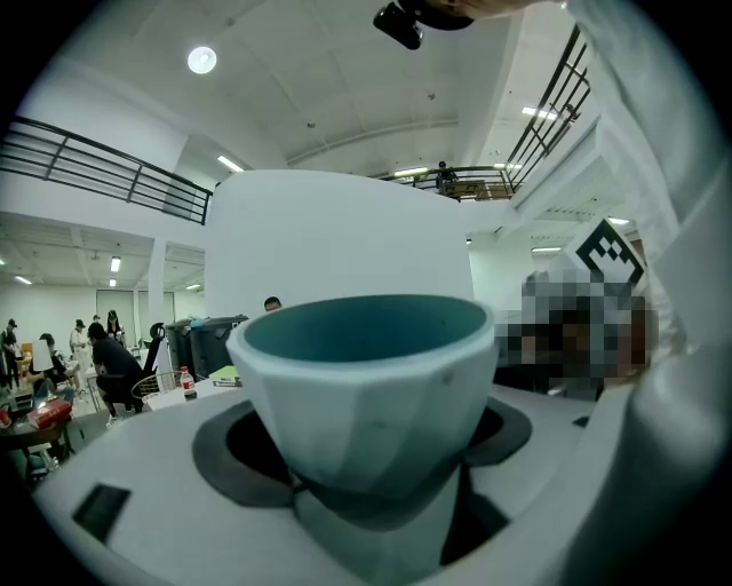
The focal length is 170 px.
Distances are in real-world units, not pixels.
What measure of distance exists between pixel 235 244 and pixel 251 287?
83.7 centimetres

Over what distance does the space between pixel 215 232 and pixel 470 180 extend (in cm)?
535.2

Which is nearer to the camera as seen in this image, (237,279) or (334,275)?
(334,275)

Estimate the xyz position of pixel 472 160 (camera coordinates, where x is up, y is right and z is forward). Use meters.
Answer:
(4.008, 3.205, 3.925)

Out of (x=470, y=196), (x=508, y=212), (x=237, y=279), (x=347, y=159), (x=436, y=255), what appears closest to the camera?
(x=436, y=255)

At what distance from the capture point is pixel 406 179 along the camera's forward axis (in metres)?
3.75

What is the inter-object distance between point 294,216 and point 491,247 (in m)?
4.53

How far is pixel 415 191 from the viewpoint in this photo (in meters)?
1.59

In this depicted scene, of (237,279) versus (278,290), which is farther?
(237,279)

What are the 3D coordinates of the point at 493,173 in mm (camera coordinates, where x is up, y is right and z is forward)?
(2734, 2881, 2901)

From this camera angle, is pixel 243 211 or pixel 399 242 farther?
pixel 243 211

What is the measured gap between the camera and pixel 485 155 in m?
4.21

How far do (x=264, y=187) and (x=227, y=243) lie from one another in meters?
1.09

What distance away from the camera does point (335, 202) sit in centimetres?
180.6

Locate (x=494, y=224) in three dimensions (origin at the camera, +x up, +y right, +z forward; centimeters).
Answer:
(136.1, 252.7, 280.3)

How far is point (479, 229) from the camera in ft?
9.68

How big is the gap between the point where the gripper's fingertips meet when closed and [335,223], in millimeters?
1903

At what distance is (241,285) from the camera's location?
2134mm

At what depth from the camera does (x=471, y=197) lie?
10.493 ft

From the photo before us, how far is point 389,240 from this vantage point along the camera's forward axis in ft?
5.39

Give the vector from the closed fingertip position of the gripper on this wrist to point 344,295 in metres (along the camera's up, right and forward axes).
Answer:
(0.033, -0.226, 1.626)

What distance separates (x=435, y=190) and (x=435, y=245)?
2.89 m

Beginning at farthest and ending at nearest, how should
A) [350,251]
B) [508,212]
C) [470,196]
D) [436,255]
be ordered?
[470,196]
[508,212]
[350,251]
[436,255]

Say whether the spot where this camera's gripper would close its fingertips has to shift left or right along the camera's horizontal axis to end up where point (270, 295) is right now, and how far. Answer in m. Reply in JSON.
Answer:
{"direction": "left", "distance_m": 1.199}

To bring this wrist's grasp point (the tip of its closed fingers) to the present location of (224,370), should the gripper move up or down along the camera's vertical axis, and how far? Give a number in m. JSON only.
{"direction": "down", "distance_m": 0.379}

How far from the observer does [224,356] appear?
4.607 ft

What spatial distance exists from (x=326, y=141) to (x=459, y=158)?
14.670 ft
